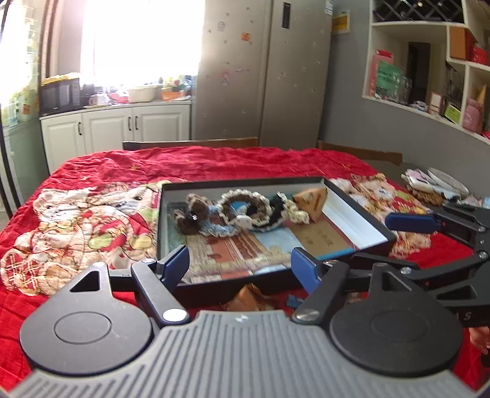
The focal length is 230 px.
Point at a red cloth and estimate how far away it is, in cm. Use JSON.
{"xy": [214, 162], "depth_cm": 56.1}
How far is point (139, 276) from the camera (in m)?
0.084
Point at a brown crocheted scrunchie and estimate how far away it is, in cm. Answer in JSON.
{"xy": [193, 211], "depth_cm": 30.0}
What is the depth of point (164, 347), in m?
0.045
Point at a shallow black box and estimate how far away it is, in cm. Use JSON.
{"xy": [358, 211], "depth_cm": 35.8}
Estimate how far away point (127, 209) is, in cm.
35.4
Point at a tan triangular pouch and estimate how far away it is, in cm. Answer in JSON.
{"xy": [311, 200], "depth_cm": 36.1}
